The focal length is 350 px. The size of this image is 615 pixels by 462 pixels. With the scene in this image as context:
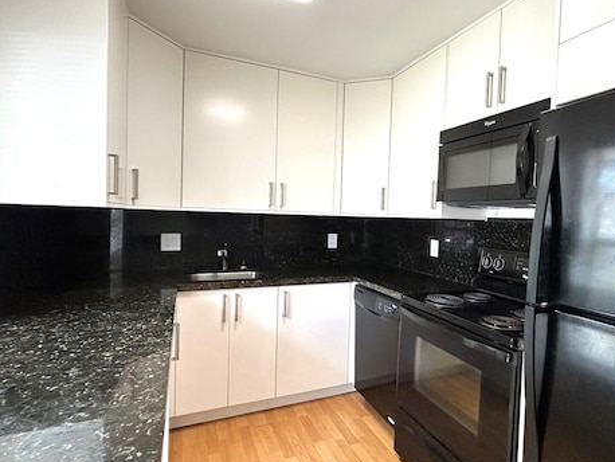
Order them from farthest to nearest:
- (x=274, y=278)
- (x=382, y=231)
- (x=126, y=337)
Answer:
(x=382, y=231)
(x=274, y=278)
(x=126, y=337)

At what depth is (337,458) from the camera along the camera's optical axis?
190 cm

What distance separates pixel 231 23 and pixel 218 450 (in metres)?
2.31

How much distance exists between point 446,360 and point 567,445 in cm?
62

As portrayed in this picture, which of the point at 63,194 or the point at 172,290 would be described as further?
the point at 172,290

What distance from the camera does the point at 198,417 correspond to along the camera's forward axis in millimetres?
2265

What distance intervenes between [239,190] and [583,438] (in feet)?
7.09

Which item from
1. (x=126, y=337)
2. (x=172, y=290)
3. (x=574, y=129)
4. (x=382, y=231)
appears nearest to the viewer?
(x=574, y=129)

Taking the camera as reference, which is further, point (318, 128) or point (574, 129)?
point (318, 128)

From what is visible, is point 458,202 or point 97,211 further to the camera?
point 97,211

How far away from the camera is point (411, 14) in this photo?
5.56 feet

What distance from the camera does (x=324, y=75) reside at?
259 centimetres

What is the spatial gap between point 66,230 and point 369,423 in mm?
2079

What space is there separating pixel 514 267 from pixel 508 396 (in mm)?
784

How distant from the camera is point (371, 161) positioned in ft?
8.23

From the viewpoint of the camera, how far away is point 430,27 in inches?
70.7

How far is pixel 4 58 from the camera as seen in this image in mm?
1379

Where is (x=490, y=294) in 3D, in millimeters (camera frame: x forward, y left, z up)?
(1775, -983, -340)

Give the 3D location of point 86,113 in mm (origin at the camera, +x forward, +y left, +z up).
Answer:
(1453, 808, 440)

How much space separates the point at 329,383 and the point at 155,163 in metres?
1.79

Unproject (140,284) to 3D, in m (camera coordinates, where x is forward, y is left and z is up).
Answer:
(2.17, 0.93, -0.30)

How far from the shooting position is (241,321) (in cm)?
223

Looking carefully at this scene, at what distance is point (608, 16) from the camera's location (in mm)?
877
